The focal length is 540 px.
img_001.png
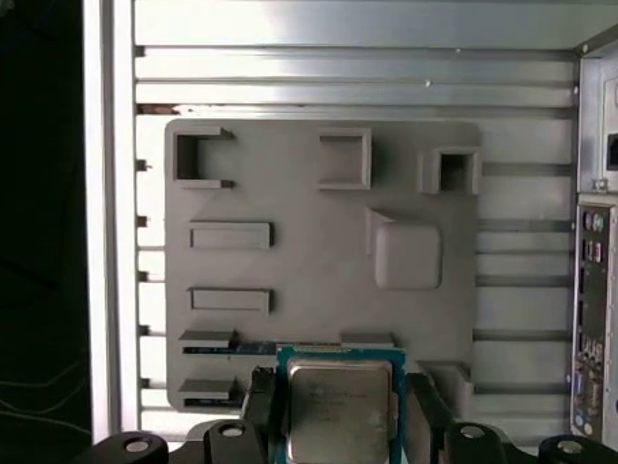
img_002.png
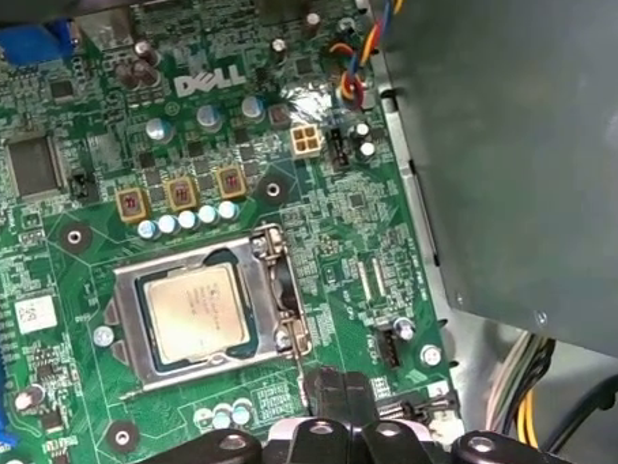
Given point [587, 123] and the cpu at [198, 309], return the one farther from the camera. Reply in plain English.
It would be the cpu at [198, 309].
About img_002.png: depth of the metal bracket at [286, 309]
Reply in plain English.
Its depth is about 20.4 cm.
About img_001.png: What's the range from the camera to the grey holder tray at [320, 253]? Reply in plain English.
Somewhere near 37.7 cm.
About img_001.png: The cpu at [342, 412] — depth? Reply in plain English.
Somewhere near 15.5 cm.
